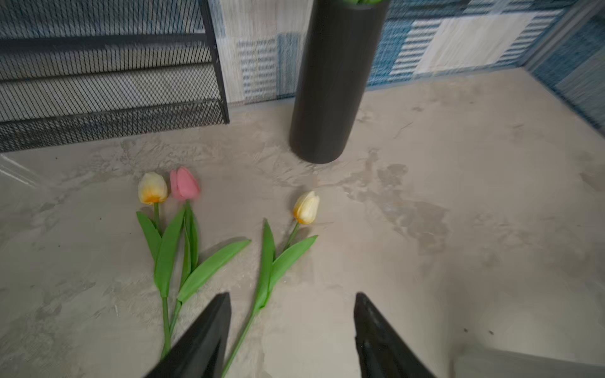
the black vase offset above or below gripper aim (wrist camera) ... 75 millimetres up
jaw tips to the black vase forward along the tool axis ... 201 millimetres
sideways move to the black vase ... 49 millimetres right
